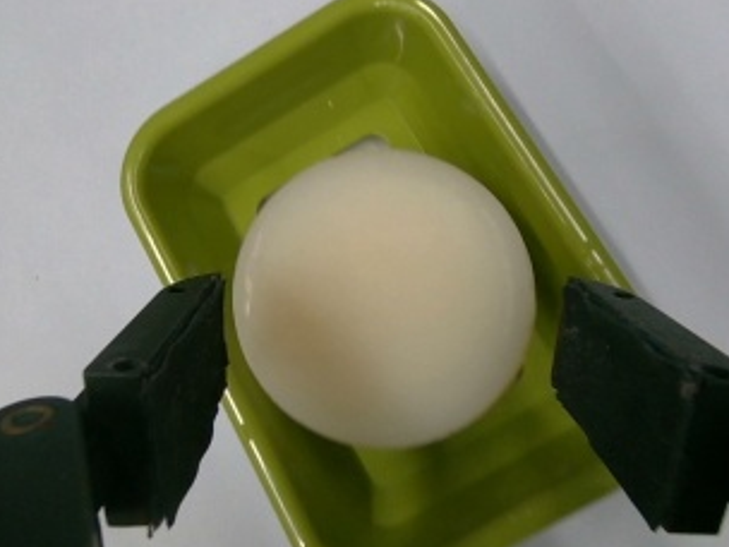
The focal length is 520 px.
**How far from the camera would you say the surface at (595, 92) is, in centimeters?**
15.3 centimeters

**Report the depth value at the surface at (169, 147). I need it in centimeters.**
13.1 centimeters

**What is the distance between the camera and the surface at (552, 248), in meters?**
0.123 meters

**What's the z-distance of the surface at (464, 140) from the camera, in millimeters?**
135 millimeters

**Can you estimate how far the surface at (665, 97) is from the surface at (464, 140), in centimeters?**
6.4 centimeters

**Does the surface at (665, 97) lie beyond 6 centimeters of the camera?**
yes

